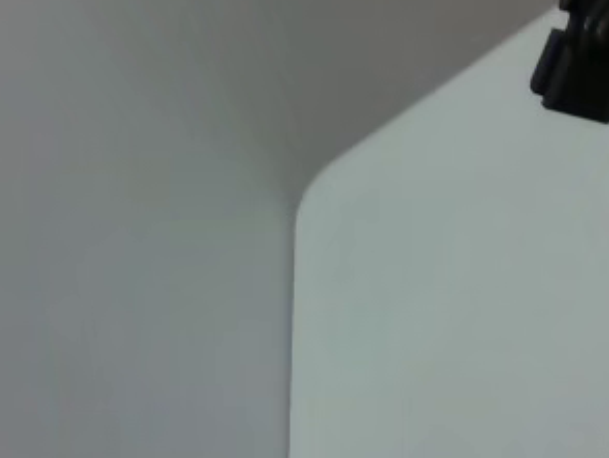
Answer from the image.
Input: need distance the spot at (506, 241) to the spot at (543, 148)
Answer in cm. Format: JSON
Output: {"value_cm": 4.3}
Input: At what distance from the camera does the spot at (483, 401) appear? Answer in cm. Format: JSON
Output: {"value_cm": 50.0}
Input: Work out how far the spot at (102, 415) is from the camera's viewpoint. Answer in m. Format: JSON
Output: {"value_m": 0.499}
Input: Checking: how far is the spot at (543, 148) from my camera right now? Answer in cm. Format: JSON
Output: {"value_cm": 54.0}
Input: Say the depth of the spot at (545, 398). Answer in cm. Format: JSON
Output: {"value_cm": 47.7}
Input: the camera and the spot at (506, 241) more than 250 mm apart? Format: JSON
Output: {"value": true}
